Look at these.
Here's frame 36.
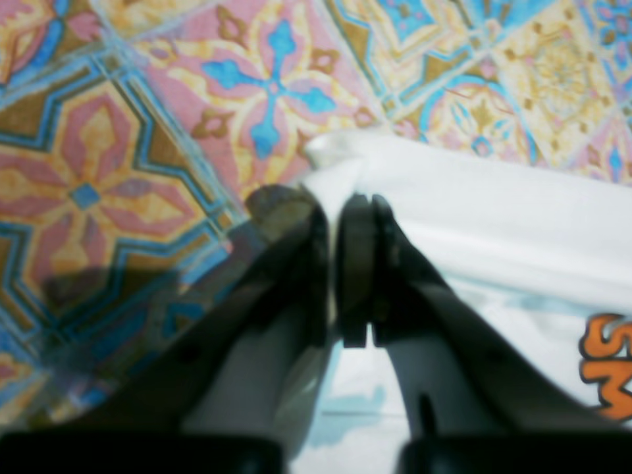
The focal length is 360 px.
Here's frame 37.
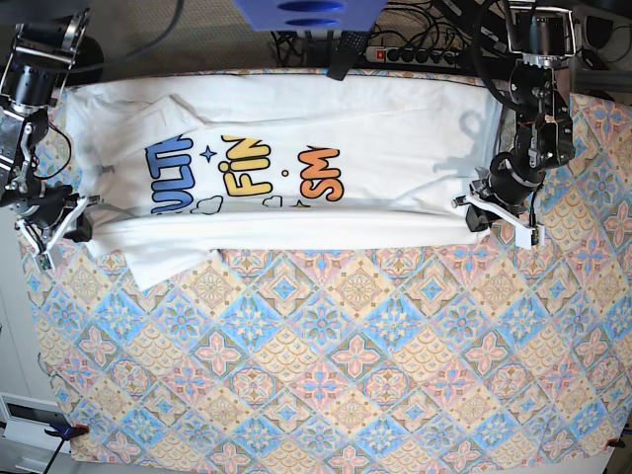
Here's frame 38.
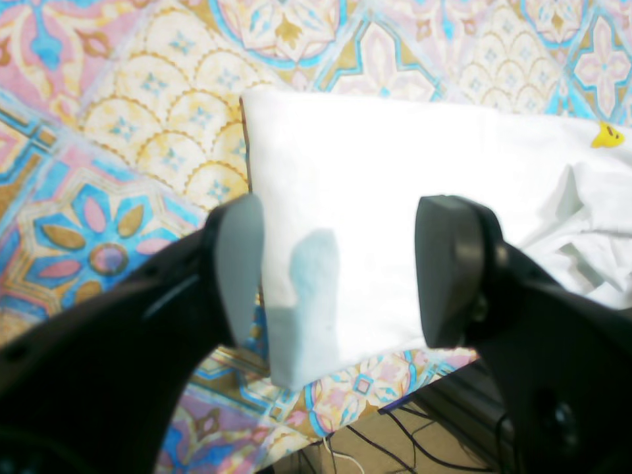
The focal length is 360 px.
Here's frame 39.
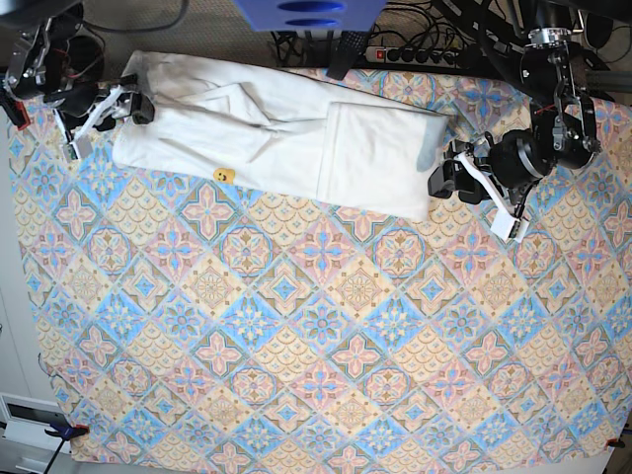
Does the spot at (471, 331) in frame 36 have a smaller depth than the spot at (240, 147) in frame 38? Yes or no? yes
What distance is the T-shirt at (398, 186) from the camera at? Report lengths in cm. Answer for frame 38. 24.8
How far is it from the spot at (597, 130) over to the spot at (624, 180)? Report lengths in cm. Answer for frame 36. 4.2
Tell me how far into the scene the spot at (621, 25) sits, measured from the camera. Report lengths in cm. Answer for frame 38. 32.6
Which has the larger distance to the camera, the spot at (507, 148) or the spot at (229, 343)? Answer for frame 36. spot at (507, 148)
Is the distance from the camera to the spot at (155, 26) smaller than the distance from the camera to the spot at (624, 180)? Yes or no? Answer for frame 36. yes
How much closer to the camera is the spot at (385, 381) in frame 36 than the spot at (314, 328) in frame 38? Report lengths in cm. 7.5
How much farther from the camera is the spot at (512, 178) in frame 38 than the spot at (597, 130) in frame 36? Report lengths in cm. 5.0
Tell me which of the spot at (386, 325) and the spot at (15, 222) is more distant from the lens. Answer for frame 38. spot at (386, 325)
